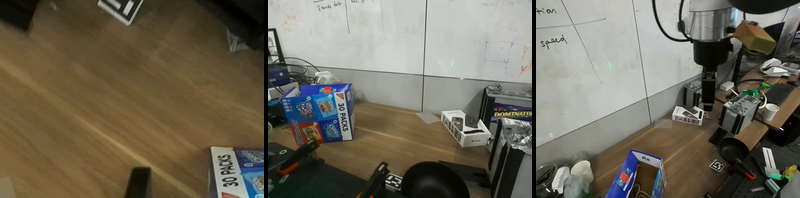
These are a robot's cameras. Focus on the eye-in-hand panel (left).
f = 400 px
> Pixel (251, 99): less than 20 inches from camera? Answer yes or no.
no
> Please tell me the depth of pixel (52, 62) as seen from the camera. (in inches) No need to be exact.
approximately 30 inches
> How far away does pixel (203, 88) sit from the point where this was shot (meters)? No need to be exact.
approximately 0.71 meters
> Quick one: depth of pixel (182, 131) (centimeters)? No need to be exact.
approximately 73 centimeters
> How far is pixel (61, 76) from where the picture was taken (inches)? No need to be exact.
approximately 30 inches
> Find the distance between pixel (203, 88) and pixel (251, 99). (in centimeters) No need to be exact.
approximately 9 centimeters
